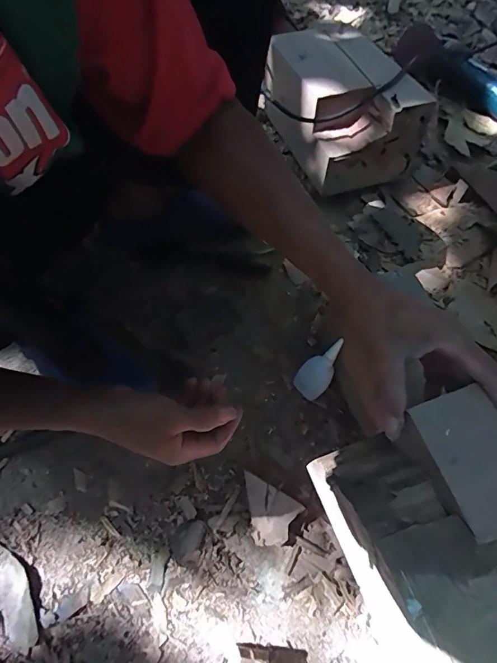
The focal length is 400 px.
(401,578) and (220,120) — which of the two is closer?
(401,578)

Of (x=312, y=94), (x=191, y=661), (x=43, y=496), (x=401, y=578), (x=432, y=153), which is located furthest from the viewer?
(x=432, y=153)

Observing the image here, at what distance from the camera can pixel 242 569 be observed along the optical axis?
0.49 m

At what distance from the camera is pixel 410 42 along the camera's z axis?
2.813 feet

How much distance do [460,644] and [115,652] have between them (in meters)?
0.40

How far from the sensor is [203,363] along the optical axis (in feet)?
1.94

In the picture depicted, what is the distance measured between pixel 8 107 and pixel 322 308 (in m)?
0.47

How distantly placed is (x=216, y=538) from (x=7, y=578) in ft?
0.81

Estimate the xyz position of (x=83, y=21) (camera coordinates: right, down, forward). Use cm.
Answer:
(-10.8, -20.3, 26.5)

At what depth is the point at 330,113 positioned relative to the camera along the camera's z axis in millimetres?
625

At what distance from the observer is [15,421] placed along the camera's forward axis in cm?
35.1

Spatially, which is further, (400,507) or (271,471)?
(271,471)

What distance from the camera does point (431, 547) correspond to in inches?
10.33

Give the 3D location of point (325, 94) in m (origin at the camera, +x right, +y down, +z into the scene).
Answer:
(0.119, -0.366, 0.623)

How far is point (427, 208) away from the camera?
722 millimetres

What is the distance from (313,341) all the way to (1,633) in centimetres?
51.2

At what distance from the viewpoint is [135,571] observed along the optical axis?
0.49 metres

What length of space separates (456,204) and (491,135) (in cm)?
20.9

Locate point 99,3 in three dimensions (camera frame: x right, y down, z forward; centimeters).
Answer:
(-9.4, -20.7, 25.4)

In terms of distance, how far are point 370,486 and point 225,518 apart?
0.26m

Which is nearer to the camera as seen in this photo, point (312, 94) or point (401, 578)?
point (401, 578)

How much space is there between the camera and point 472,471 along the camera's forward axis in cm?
28.1

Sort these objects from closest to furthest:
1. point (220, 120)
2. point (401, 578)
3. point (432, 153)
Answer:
point (401, 578) → point (220, 120) → point (432, 153)
